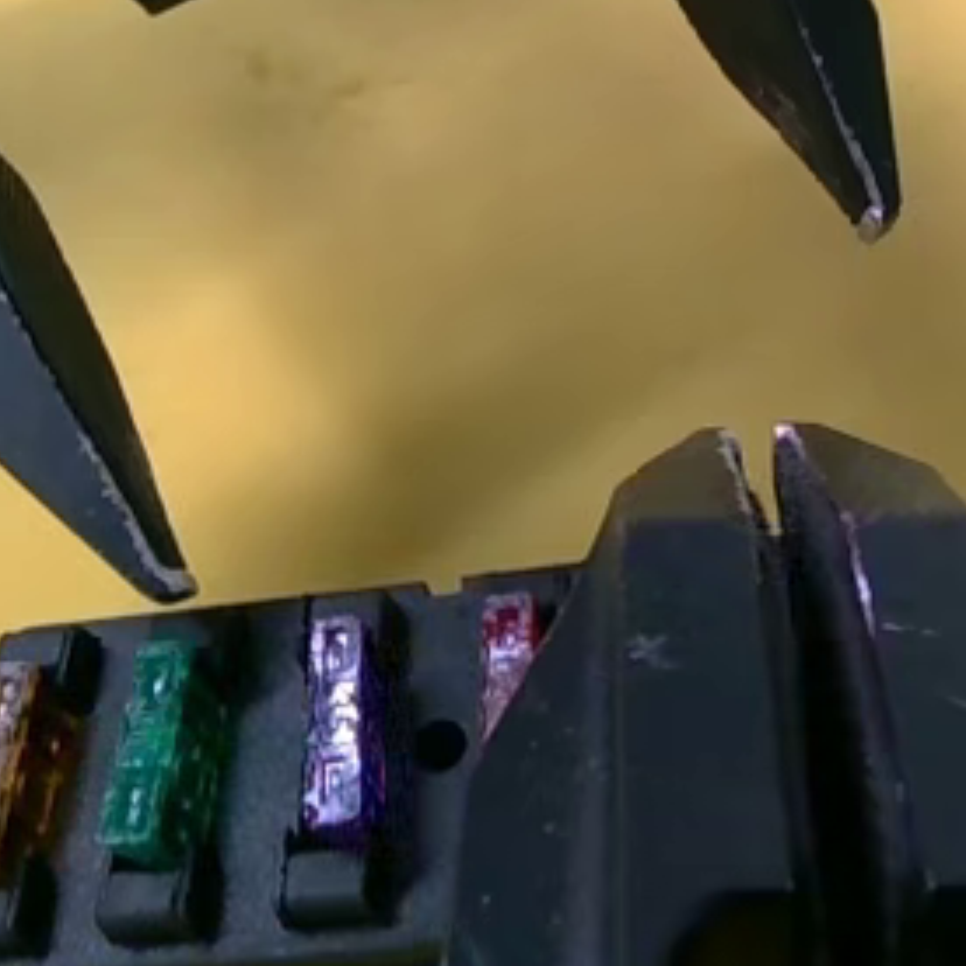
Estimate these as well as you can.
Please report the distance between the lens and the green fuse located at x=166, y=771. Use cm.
11.9 centimeters
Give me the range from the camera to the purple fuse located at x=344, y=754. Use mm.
118 millimeters
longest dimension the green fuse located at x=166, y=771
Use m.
0.019 meters
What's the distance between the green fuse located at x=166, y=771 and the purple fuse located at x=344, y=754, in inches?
0.6 inches
